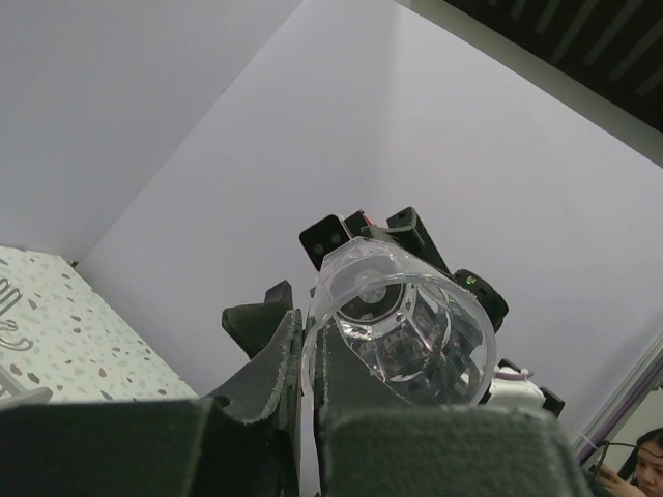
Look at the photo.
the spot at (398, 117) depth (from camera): 34.3 inches
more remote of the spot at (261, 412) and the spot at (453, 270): The spot at (453, 270)
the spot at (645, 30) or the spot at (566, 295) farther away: The spot at (645, 30)
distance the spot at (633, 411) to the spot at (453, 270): 15.4 inches
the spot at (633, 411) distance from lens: 27.5 inches
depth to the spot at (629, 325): 29.0 inches
